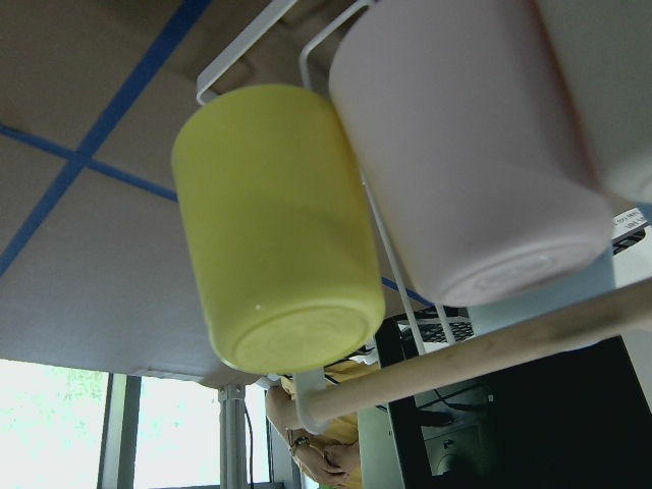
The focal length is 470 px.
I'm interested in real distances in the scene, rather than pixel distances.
What is the Euclidean distance between the spot at pixel 331,399 and the spot at pixel 4,334? Roughly is fine. Answer in a sentence.
=> They're about 462 mm apart.
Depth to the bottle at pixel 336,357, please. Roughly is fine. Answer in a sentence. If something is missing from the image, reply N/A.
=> N/A
What's the depth to the spot at pixel 424,151? Roughly is fine. Tell me briefly.
=> Maybe 125 mm.
Give a pixel on the pink cup, and its distance along the optical axis in millimeters. If something is missing from the image, reply N/A.
=> 457,143, 118 mm
Please compute the straight-line distance between the spot at pixel 290,264 and the yellow cup at pixel 276,225. Roughly is fine. Answer in a sentence. If something is missing from the image, reply N/A.
=> They're about 13 mm apart.
